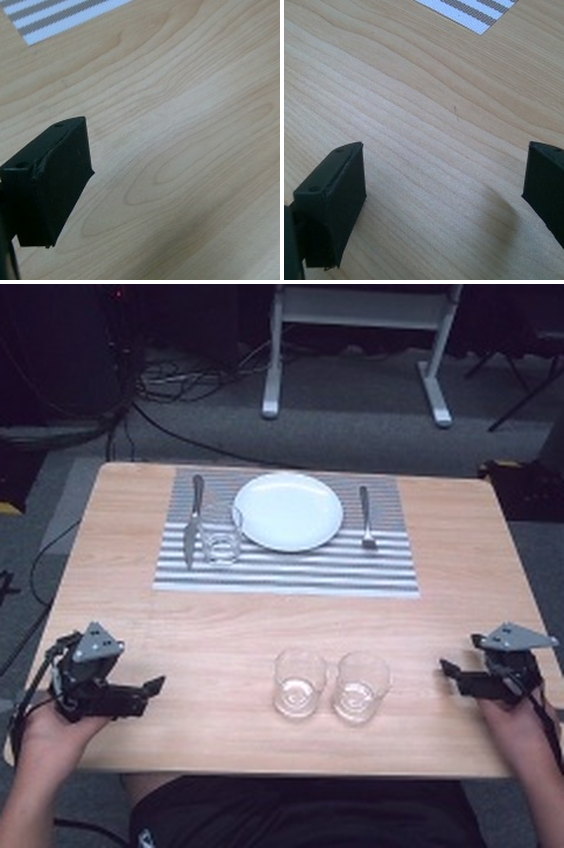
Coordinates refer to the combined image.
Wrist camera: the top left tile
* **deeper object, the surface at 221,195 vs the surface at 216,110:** The surface at 216,110
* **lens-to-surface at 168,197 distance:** 15.6cm
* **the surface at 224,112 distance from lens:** 18.0cm
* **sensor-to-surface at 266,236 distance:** 14.0cm
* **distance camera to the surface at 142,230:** 14.9cm
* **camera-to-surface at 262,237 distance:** 14.0cm
